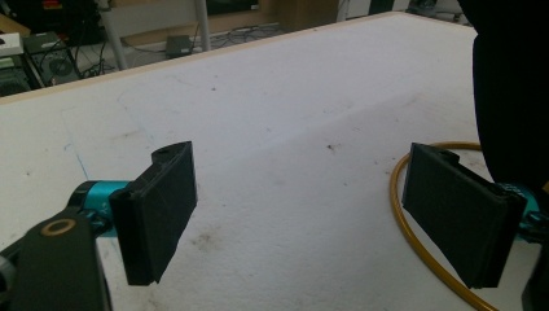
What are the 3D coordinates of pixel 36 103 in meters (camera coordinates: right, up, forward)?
(-0.250, 0.055, 0.293)

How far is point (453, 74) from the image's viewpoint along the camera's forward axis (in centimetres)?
37.8

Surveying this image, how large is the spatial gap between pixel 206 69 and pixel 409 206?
32.8 centimetres

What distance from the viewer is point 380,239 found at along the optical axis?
17.5 centimetres

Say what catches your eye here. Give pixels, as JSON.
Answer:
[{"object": "ring", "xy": [414, 239]}, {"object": "cap", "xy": [512, 97]}]

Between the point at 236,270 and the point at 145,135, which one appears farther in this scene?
the point at 145,135

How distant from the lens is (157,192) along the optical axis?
2.94 inches

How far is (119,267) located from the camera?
0.510ft

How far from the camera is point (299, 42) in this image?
46.9 centimetres

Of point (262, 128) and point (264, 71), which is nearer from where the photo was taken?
point (262, 128)

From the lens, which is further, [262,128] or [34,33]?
[34,33]

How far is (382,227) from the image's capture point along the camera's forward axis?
182mm

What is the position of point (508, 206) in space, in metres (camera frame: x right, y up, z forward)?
(0.054, -0.012, 0.065)

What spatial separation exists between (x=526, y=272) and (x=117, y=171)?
27.7 centimetres

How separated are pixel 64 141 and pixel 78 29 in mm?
2424

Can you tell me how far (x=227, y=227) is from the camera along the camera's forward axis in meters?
0.180

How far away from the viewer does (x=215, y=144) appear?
0.807ft

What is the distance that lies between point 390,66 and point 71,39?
246.5 cm
